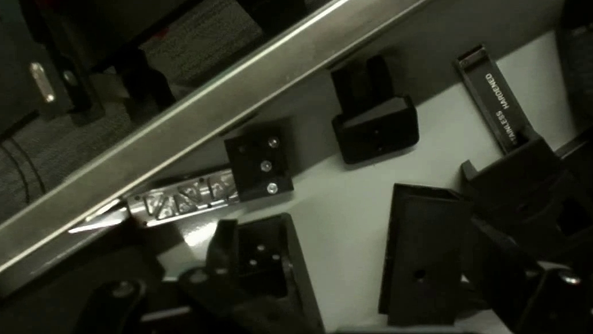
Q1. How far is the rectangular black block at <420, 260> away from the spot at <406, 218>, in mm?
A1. Approx. 22 millimeters

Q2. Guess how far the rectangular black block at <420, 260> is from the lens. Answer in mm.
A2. Approx. 206 millimeters

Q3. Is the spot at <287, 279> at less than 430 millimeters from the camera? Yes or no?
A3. Yes

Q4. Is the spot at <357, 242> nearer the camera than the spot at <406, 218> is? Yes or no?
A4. No

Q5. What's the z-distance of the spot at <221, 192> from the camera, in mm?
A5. Approx. 231 millimeters

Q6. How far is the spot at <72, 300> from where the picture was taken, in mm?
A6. Approx. 227 millimeters

